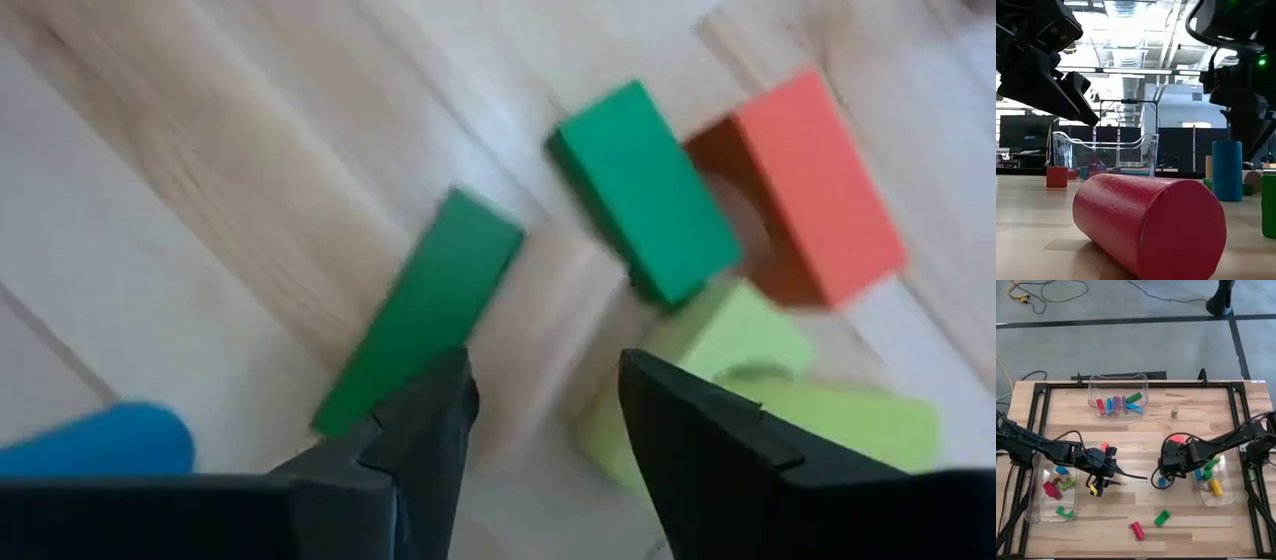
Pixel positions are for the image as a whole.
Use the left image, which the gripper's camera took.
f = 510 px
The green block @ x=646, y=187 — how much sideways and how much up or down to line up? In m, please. Right: 0.028 metres, then up: 0.031 metres
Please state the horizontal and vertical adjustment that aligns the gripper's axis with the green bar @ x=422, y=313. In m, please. Left: 0.034 metres, then up: 0.000 metres
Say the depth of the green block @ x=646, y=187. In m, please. About 0.142 metres
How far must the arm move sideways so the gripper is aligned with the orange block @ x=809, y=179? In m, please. Right: 0.069 metres
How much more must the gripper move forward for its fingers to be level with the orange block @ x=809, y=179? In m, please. About 0.039 metres
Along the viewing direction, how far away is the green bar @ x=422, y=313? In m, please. About 0.136 metres
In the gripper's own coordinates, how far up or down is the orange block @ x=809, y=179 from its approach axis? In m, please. Up: 0.034 metres
